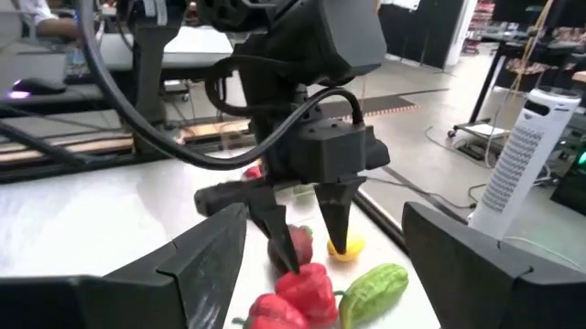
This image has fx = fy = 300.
Sliding a ruler held flat across the picture from its bottom edge upward, which of the red pepper @ (304, 289) or the red fruit @ (302, 238) does the ruler reach first? the red pepper
If the items were numbered upward starting from the bottom of the picture, which of the red pepper @ (304, 289) or the red fruit @ (302, 238) gets the smaller number? the red pepper
